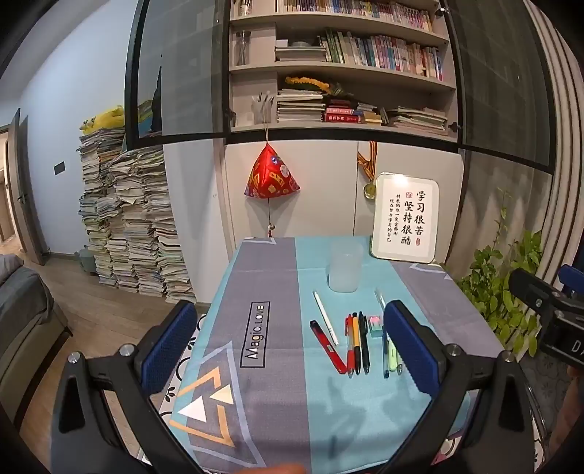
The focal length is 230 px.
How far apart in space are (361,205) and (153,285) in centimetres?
123.5

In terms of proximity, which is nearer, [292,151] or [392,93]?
[292,151]

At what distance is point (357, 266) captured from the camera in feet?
1.45

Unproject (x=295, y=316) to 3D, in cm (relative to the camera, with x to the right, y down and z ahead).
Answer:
(0.5, 14.9, 40.6)

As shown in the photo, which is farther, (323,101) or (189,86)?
(323,101)

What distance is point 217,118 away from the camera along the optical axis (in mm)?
720

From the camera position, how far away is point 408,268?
531 mm

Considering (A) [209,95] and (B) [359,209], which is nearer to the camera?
(A) [209,95]

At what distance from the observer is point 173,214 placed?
2.803ft

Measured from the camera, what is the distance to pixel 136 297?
3.781 ft

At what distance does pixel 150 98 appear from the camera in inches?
13.88

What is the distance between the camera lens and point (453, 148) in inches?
29.91

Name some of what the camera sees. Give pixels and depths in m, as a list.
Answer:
- pens [356,343]: 0.331 m
- cup [345,268]: 0.439 m

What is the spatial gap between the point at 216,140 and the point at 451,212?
1072 millimetres

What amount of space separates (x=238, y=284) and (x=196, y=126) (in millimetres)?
488

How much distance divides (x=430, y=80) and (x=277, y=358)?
111.3 cm

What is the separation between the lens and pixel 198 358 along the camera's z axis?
30.5 cm

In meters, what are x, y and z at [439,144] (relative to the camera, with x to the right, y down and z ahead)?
(0.637, -0.407, 0.761)
